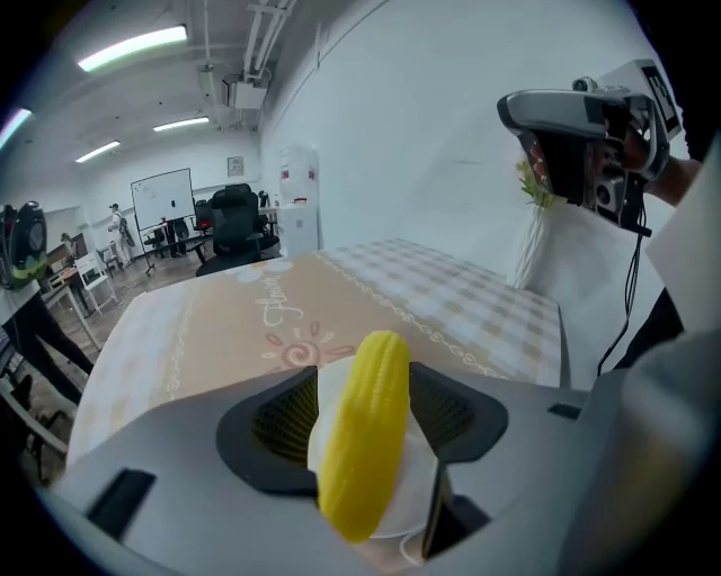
[request] Tell me how far into the scene the spot at pixel [286, 225] sits, measured from the camera. Measure in cm. Reply in plain English.
[reply] The spot at pixel [286, 225] has a depth from the camera of 121.4 centimetres.
[request] Tell me how far into the scene the spot at pixel [257, 210] sits, measured from the camera. Measure in cm. Reply in plain English.
[reply] The spot at pixel [257, 210] has a depth from the camera of 147.2 centimetres.
[request] Tell me how far into the scene the spot at pixel [420, 233] sits, measured from the camera. Measure in cm. Reply in plain English.
[reply] The spot at pixel [420, 233] has a depth from the camera of 60.0 centimetres.
[request] Tell me how far into the scene the spot at pixel [444, 237] sits, measured from the camera. Measure in cm. Reply in plain English.
[reply] The spot at pixel [444, 237] has a depth from the camera of 52.6 centimetres.
[request] Tell me how far into the scene the spot at pixel [247, 296] sits, measured from the camera. Measure in cm. Reply in plain English.
[reply] The spot at pixel [247, 296] has a depth from the camera of 27.1 centimetres.
[request] Tell me how far into the scene the spot at pixel [406, 264] sits, measured from the camera. Measure in cm. Reply in plain English.
[reply] The spot at pixel [406, 264] has a depth from the camera of 41.9 centimetres.
[request] Along the viewing direction, how far away is the spot at pixel [424, 333]? Measure in cm. Reply in plain English.
[reply] The spot at pixel [424, 333] is at a depth of 21.2 centimetres.
